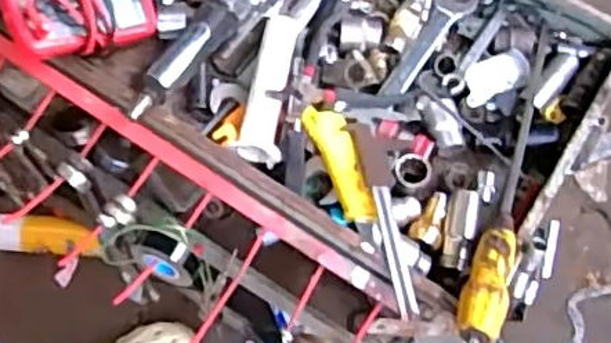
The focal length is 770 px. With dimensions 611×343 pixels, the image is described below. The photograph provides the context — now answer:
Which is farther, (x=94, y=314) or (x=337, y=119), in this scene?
(x=94, y=314)

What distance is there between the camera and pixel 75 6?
0.684 metres

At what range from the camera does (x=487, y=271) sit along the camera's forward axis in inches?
23.90

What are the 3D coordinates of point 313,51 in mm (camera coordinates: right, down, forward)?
(7, -115, 743)

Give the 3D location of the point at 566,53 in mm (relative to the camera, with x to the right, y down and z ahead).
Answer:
(264, -119, 781)

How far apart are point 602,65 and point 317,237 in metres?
0.330

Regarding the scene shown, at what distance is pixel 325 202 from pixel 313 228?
49 millimetres

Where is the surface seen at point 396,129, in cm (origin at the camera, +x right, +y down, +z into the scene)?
(8.6, -4.0, 73.4)

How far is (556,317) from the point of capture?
1358 mm

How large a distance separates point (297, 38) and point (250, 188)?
0.173m

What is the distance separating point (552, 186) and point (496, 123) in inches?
3.84

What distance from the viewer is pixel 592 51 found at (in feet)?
2.560

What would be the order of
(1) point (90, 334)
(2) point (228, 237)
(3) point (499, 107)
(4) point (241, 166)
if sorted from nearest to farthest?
(4) point (241, 166) → (3) point (499, 107) → (2) point (228, 237) → (1) point (90, 334)

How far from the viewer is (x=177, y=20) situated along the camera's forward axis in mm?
762

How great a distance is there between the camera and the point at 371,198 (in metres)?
0.679

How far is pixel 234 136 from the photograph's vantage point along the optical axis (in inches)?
27.05

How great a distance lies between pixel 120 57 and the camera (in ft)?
2.535

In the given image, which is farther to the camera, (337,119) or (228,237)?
(228,237)

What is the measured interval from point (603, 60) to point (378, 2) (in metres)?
0.234

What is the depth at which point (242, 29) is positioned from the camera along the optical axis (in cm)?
75.5

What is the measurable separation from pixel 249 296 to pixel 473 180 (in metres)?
0.346

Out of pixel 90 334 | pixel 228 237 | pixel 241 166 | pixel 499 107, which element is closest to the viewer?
pixel 241 166

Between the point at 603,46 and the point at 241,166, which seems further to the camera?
the point at 603,46
